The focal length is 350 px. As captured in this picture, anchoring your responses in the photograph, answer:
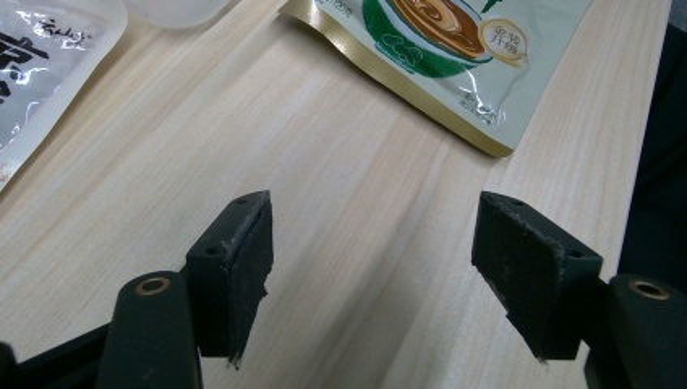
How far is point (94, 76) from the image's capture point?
0.488ft

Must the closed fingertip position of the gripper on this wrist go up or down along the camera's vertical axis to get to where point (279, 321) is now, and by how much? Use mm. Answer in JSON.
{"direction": "down", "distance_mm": 36}

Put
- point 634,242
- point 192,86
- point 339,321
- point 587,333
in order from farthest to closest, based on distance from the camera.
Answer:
1. point 634,242
2. point 192,86
3. point 339,321
4. point 587,333

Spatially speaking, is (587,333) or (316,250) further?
(316,250)

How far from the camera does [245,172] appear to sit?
13.9 cm

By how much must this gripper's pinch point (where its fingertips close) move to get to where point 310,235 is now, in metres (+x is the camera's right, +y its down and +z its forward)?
(-0.022, 0.008, 0.018)

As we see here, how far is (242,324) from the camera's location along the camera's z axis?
0.241 ft

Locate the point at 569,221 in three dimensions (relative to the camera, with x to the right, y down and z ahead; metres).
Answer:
(0.093, 0.011, 0.144)

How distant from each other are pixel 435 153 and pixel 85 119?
0.474ft

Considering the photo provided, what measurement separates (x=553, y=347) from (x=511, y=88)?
0.128 meters

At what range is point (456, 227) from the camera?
139mm

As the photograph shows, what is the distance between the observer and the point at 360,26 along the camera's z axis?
0.158m

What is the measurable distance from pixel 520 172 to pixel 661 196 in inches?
6.30

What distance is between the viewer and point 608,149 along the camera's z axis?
16.0 centimetres

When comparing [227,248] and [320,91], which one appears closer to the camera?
[227,248]

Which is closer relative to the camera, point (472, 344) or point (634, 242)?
point (472, 344)

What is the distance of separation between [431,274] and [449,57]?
0.097 metres

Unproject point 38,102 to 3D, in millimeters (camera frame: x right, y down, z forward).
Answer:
(-116, -35, 132)

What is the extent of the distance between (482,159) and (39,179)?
0.174 metres

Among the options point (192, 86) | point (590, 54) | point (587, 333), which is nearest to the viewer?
point (587, 333)

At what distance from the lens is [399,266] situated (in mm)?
130

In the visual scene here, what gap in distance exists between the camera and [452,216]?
0.460 feet

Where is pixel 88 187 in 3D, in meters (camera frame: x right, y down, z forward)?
(-0.095, -0.003, 0.130)

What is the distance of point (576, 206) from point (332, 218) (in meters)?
0.103

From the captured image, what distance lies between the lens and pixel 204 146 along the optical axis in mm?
142

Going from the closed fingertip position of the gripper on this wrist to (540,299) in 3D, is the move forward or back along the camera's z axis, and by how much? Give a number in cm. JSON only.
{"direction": "back", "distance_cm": 4.2}

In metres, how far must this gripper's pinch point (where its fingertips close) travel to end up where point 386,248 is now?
0.024
